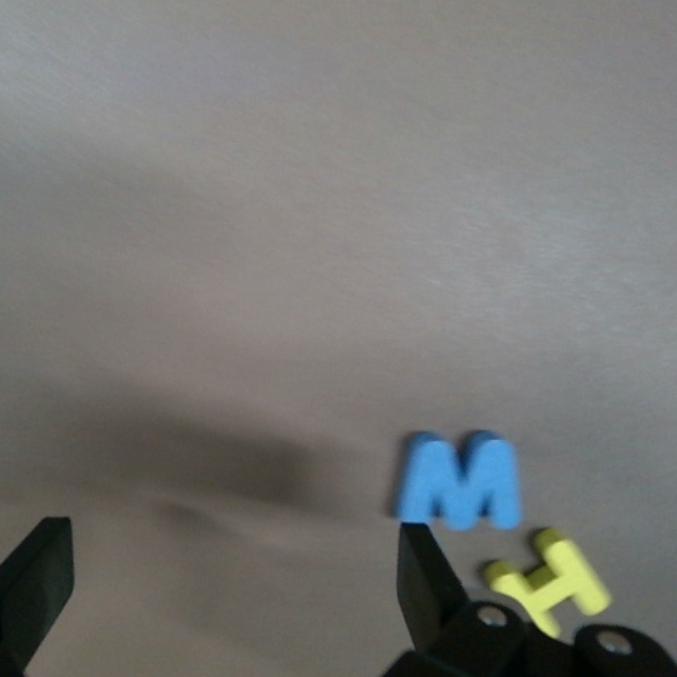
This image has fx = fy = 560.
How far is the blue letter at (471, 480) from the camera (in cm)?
18.0
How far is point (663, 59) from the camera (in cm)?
15.9
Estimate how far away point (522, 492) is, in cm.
18.5
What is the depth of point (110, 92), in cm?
15.9
